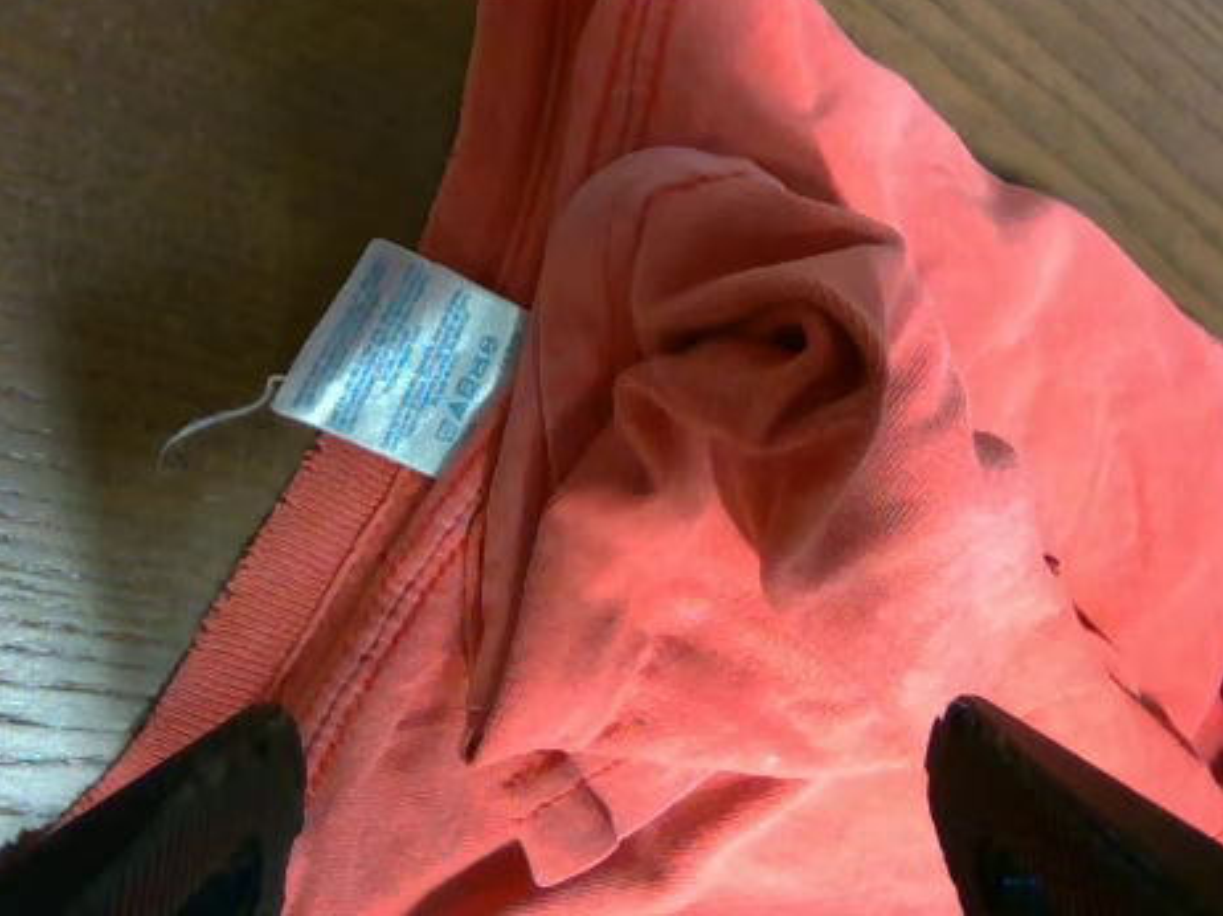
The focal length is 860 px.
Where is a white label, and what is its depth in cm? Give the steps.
Location: (408, 358)
Endpoints: (363, 446), (450, 270)
Apparent span = √((450 - 363)² + (446 - 270)²) = 196 px
True span ≈ 3.2 cm
Depth = focal length · true span / apparent span = 860 · 3.2 / 196 = 14.0 cm
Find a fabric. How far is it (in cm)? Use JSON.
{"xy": [880, 475], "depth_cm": 13.1}
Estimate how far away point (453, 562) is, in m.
0.14
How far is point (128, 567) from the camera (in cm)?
13.4
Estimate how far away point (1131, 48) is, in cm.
21.5
